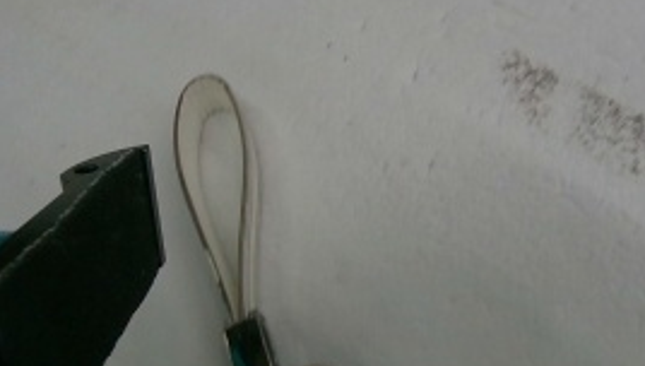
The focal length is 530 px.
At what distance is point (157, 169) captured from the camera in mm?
164

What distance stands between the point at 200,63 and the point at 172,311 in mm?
84

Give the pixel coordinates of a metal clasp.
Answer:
(217, 201)

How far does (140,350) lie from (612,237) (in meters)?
0.127

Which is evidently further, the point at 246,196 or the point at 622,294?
the point at 246,196

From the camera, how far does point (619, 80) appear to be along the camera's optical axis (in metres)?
0.156

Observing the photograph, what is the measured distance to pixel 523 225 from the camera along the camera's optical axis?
14.1cm

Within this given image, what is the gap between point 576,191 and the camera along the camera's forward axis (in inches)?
5.62

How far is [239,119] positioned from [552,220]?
0.098m

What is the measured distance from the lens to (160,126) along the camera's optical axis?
0.171 metres

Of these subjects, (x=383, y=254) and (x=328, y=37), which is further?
(x=328, y=37)

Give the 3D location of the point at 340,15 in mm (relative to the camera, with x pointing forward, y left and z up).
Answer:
(182, -6, 60)

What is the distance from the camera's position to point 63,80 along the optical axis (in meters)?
0.185

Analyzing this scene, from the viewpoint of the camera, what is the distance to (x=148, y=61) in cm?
18.4

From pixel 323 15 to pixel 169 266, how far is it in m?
0.099

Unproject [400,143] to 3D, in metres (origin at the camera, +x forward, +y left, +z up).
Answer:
(0.157, -0.024, 0.012)

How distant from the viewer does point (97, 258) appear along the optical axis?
0.253 ft

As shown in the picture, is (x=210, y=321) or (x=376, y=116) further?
(x=376, y=116)
